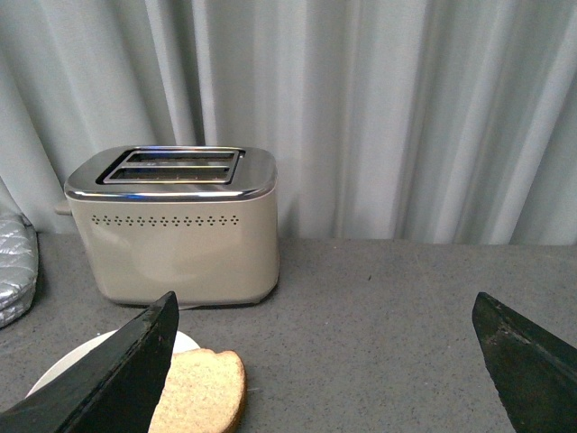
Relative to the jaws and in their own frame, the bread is 0.09 m to the left, 0.25 m down and 0.14 m forward.
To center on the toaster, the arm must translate left.
